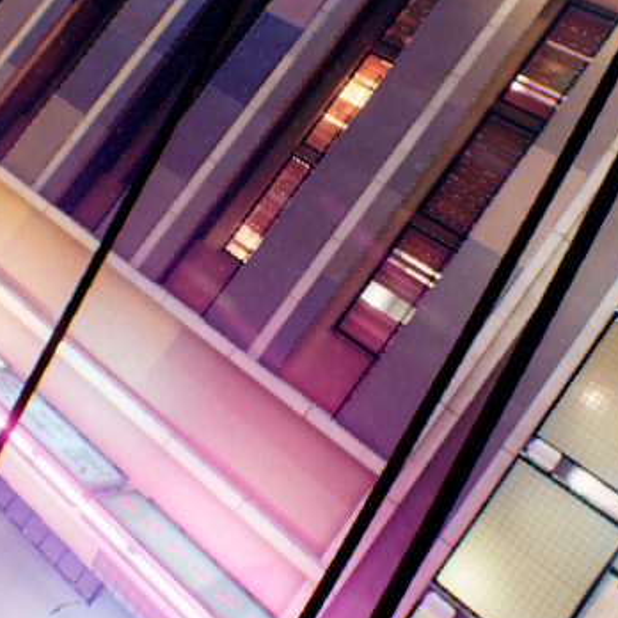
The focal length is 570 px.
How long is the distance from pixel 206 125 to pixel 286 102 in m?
1.73

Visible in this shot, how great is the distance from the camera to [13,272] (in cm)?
1208

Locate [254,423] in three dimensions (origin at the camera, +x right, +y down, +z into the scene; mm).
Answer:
(-984, 2052, 10264)

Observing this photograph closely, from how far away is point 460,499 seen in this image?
932 centimetres

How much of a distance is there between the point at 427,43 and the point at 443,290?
16.3ft

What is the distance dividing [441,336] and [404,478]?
2.44 metres

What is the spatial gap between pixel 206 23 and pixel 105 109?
11.1 ft

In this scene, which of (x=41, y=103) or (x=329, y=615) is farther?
(x=41, y=103)

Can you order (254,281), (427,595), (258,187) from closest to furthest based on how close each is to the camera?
1. (427,595)
2. (254,281)
3. (258,187)

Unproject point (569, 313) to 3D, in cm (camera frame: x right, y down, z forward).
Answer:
(435, 7, 958)

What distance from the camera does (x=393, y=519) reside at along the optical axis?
9.47 m

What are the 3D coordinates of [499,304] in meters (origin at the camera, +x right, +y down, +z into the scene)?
(3.21, -0.08, 9.64)

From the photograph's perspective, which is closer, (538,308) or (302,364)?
(538,308)

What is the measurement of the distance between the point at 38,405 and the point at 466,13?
11.0 metres

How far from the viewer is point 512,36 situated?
34.9 feet

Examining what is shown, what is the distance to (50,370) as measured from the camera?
11.4 metres

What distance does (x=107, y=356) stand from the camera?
11.2 m

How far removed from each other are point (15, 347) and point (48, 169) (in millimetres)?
3896

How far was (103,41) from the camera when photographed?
12725 millimetres

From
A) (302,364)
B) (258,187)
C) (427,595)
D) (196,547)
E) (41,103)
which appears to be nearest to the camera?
(427,595)

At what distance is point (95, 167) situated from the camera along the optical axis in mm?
13198

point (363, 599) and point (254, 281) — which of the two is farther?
point (254, 281)

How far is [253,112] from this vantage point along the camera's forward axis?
1148 centimetres
